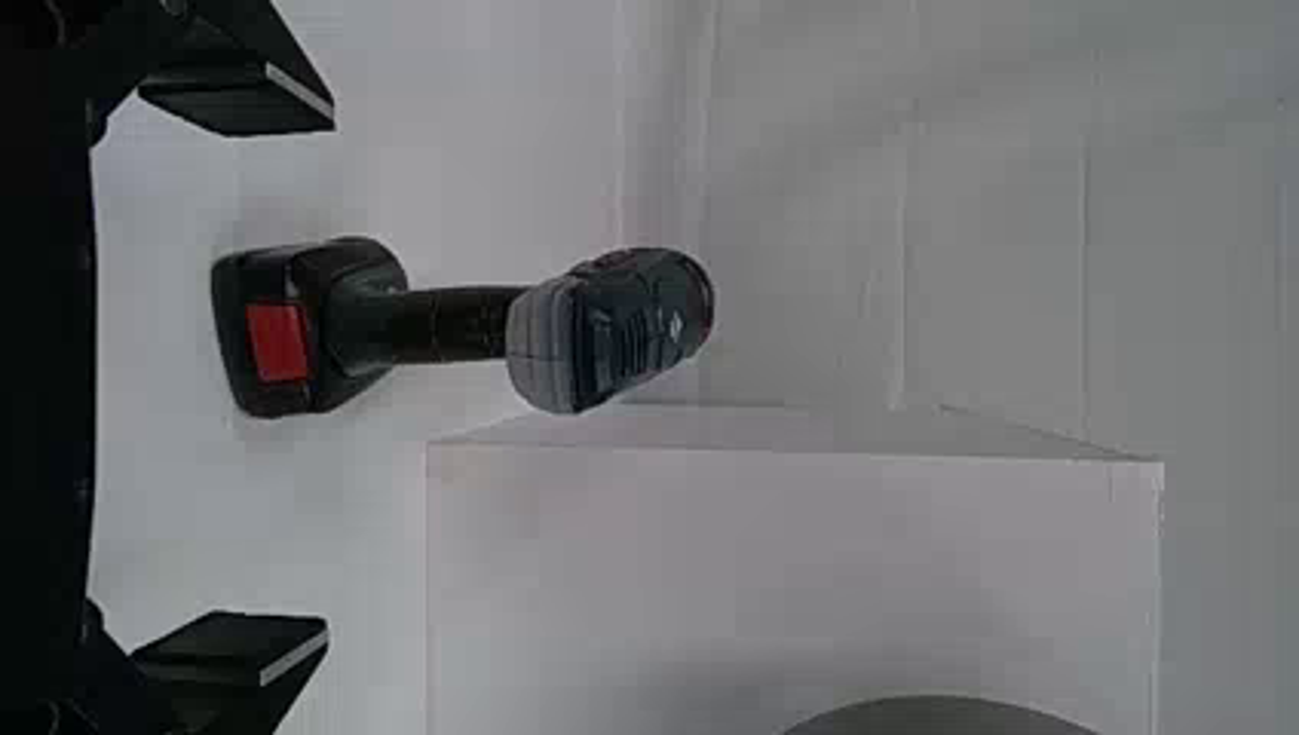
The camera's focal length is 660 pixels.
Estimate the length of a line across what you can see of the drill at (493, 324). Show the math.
True size ≈ 18.8 cm
Endpoints: (219, 330), (712, 321)
Apparent size = √((712 - 219)² + (330 - 321)²) = 493 px
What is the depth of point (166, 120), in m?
0.227
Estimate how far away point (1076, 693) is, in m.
0.344
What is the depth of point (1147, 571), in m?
0.337
